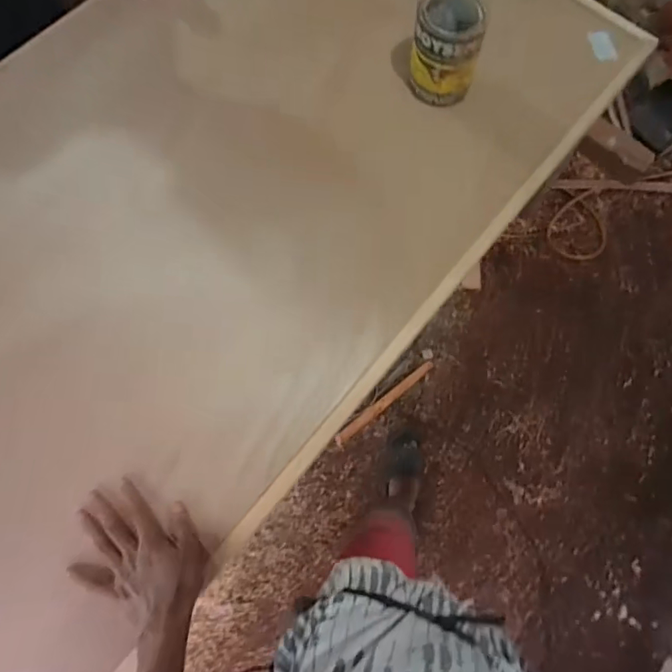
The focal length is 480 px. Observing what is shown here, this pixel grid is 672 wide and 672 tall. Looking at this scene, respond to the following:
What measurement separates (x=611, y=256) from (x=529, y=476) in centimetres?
84.6

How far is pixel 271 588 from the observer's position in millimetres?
1367

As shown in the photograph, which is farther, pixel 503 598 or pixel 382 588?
pixel 503 598

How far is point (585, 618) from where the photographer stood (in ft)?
4.265

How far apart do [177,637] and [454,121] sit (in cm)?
78.6

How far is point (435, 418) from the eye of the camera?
4.899 feet

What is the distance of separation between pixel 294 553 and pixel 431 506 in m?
0.415

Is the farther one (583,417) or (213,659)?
(583,417)

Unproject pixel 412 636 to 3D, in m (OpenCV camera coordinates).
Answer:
(0.077, 0.294, 0.466)

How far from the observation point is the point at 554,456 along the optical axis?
1428 mm

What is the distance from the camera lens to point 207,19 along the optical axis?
2.830ft

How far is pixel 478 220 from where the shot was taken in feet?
2.340

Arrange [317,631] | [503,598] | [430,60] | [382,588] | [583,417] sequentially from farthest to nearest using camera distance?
[583,417] → [503,598] → [430,60] → [382,588] → [317,631]

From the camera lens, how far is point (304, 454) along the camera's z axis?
25.27 inches

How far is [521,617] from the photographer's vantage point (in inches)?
51.33

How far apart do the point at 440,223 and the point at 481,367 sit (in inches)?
36.04

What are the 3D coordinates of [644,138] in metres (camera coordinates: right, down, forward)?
(1.138, -0.727, 1.646)

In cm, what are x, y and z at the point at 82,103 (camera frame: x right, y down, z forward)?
(-39.4, -36.7, 80.6)

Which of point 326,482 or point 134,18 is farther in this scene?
point 326,482

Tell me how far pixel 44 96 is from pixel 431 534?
4.354 feet

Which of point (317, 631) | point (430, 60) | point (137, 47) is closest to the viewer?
point (317, 631)

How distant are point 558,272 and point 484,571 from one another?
101.1 centimetres

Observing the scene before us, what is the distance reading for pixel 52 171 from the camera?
77.1cm
